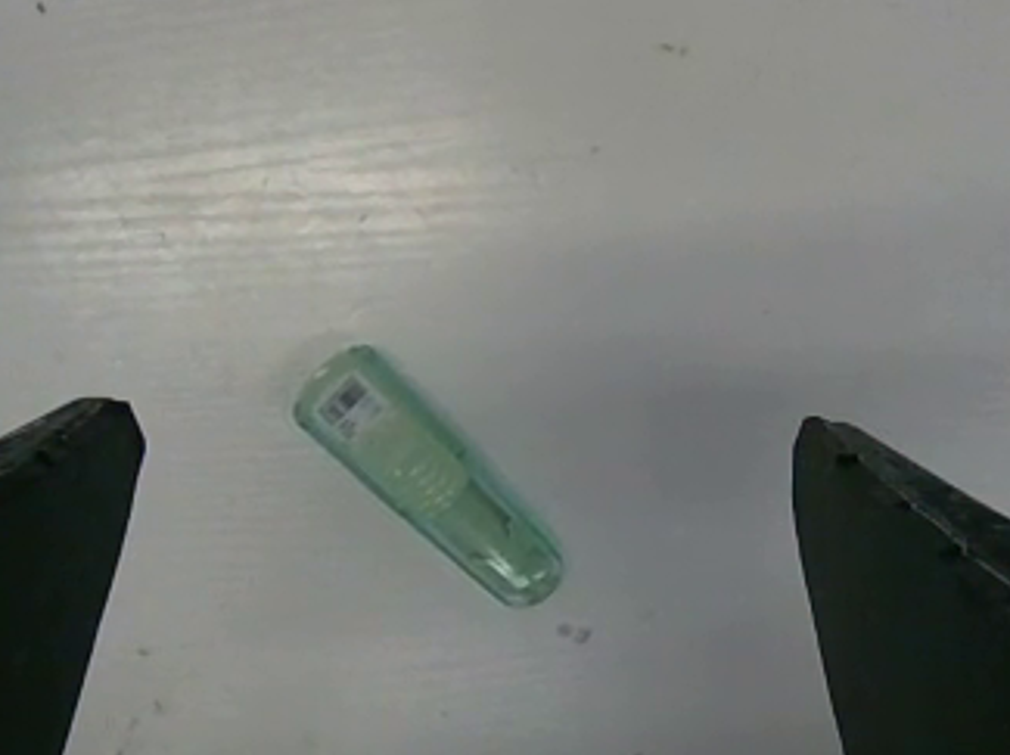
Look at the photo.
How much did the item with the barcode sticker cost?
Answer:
Can't tell from the photo.
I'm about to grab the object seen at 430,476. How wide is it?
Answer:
The real-world width of the object seen at 430,476 is close to 2.4 centimeters.
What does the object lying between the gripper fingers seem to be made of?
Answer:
It seems to be made of see-through plastic.
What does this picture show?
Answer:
A translucent green, rounded, elongated object with a barcode sticker lies on a pale surface between two dark gripper fingers.
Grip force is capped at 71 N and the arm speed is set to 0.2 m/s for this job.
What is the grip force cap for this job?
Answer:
The grip force cap is 71 N.
